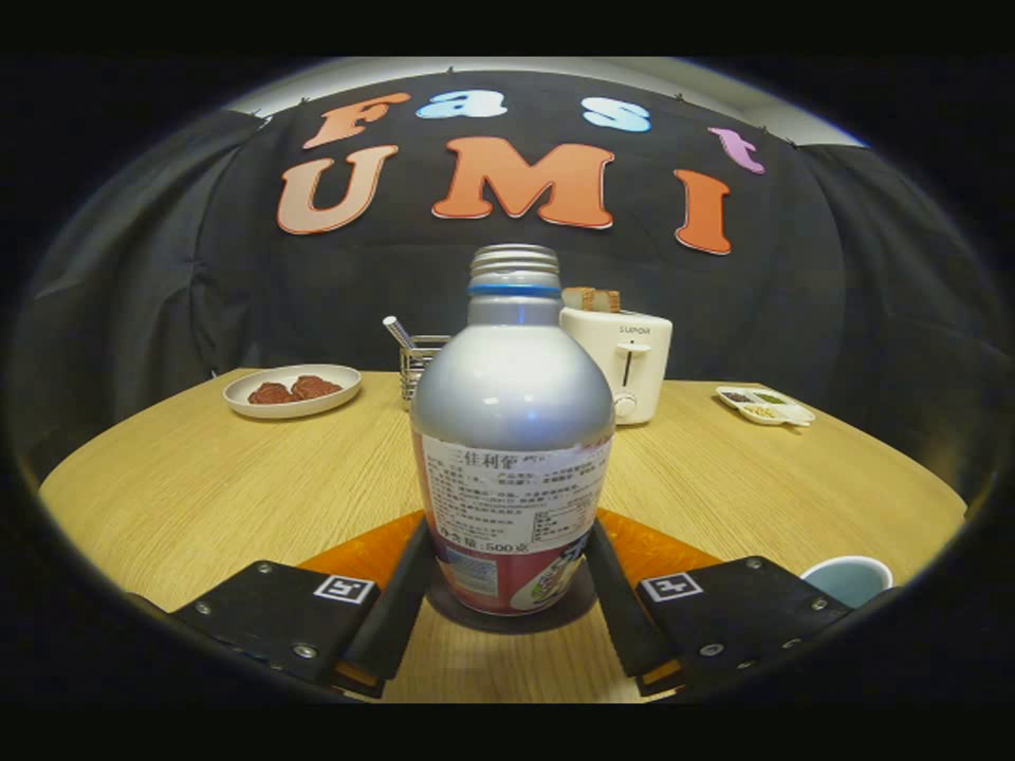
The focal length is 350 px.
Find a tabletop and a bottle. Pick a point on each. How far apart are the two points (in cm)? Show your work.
Tabletop: pixel (217, 487), depth ≈ 23.0 cm
Bottle: pixel (513, 444), depth ≈ 9.4 cm
Gap across the image ≈ 27.9 cm
Depth gap = 23.0 - 9.4 = 13.6 cm
Total distance = √(gap across the image² + depth gap²) = √(27.9² + 13.6²) = 31.0 cm
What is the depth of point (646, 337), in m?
0.380
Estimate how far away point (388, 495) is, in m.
0.266
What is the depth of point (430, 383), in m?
0.105
